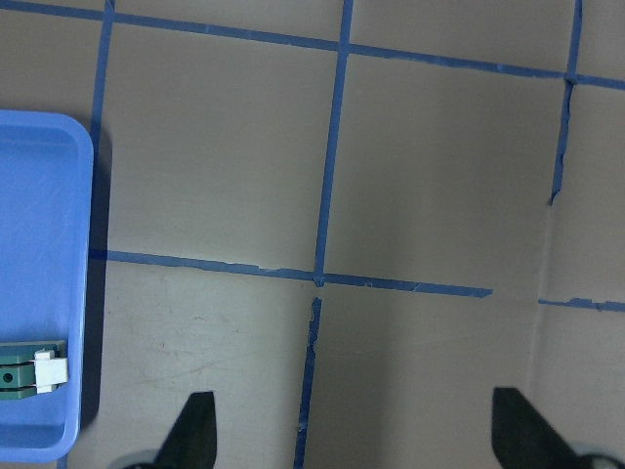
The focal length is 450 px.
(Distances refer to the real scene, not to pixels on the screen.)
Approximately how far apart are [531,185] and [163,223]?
389mm

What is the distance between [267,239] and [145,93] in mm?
192

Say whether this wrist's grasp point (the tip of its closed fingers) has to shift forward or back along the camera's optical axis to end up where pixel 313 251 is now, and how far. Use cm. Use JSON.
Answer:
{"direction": "forward", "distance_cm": 31.2}

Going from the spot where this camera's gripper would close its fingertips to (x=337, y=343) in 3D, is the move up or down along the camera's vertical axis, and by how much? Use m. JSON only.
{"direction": "down", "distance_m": 0.055}

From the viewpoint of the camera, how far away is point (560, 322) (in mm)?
489

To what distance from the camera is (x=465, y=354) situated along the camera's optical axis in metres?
0.484

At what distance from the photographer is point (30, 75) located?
0.452 meters

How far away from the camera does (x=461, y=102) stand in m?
0.477

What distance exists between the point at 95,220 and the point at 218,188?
12.8cm

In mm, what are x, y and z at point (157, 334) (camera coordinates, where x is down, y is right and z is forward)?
(101, -162, 466)

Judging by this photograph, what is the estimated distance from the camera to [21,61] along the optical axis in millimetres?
451

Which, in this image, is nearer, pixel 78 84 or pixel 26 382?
pixel 26 382

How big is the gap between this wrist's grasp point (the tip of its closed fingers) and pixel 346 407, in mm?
342

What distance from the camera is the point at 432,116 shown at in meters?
0.476

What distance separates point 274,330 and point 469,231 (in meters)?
0.230

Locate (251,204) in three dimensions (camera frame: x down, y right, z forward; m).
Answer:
(-0.033, -0.066, 0.468)

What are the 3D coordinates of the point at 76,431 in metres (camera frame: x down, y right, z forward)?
(0.188, -0.230, 0.434)

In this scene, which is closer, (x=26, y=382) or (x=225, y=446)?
(x=26, y=382)

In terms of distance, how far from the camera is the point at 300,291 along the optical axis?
472 mm

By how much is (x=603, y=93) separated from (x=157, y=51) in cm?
47.1

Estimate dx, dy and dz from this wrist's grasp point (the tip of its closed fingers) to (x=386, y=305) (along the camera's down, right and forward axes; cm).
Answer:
(1.5, 6.2, 31.8)

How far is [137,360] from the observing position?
46.5cm

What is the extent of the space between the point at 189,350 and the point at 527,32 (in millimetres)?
487

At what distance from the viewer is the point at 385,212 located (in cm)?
47.5
